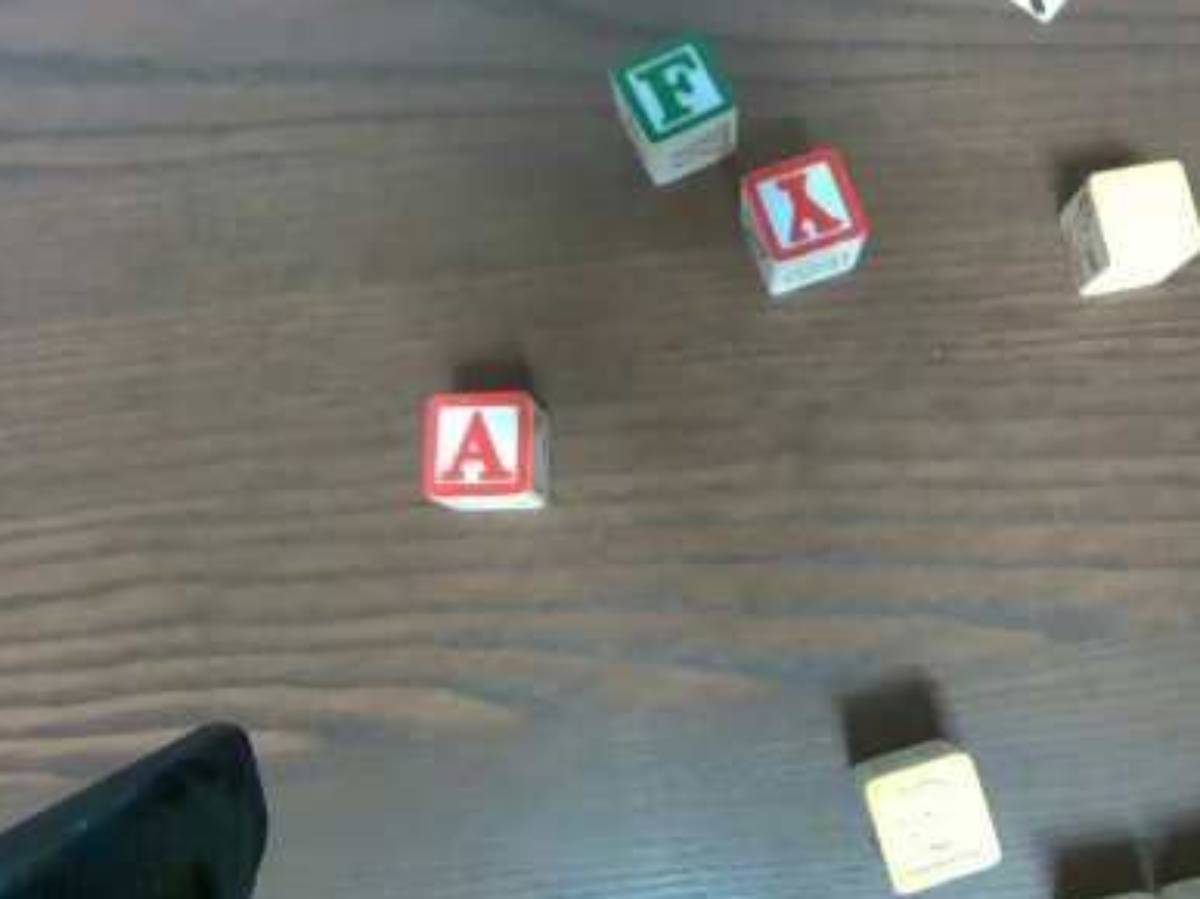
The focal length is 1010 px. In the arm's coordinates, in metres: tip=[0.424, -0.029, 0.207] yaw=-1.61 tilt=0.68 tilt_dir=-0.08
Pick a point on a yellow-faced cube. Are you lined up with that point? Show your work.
Yellow-faced cube: at (922, 782)
Spot straight below the gripper: (713, 697)
Offset right in the picture ~ 0.057 m
Offset up in the picture ~ -0.021 m
Picture right, in the arm's axes = (cos(yaw), sin(yaw)) = (cos(-1.61), sin(-1.61)) = (-0.039, -0.999)
Picture up, in the arm's axes = (-sin(yaw), cos(yaw)) = (0.999, -0.039)
Move = offset right * picture right + offset up * picture up = 0.057 * (-0.039, -0.999) + (-0.021) * (0.999, -0.039) = (-0.023, -0.056) m
New position = tip + move = (0.424, -0.029) + (-0.023, -0.056) = (0.401, -0.085) m
Length of the move = sqrt((-0.023)**2 + (-0.056)**2) = 0.061 m
Lined up (within 0.02 m)? 0.061 >= 0.02, so no
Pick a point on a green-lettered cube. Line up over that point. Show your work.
Green-lettered cube: at (674, 91)
Spot straight below the gripper: (713, 697)
Offset right in the picture ~ -0.014 m
Offset up in the picture ~ 0.183 m
Picture right, in the arm's axes = (cos(yaw), sin(yaw)) = (cos(-1.61), sin(-1.61)) = (-0.039, -0.999)
Picture up, in the arm's axes = (-sin(yaw), cos(yaw)) = (0.999, -0.039)
Move = offset right * picture right + offset up * picture up = -0.014 * (-0.039, -0.999) + 0.183 * (0.999, -0.039) = (0.183, 0.007) m
New position = tip + move = (0.424, -0.029) + (0.183, 0.007) = (0.607, -0.022) m
Length of the move = sqrt(0.183**2 + 0.007**2) = 0.183 m
Lined up already (within 0.02 m)? 0.183 >= 0.02, so no
